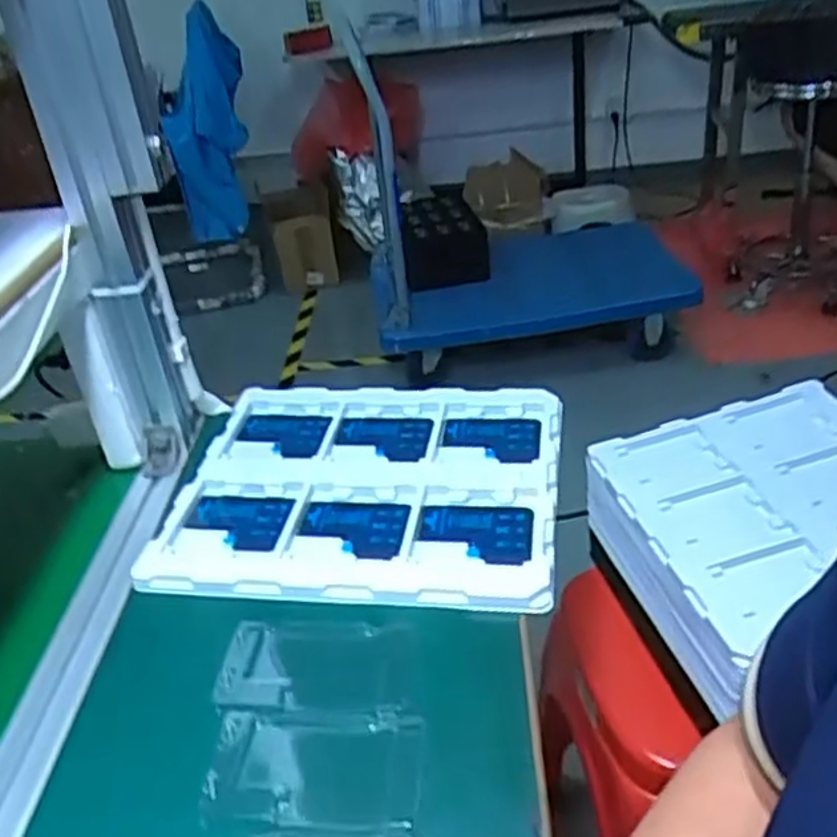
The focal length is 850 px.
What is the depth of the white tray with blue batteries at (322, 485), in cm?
73.4
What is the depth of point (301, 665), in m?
0.570
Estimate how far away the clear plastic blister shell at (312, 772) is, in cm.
50.7
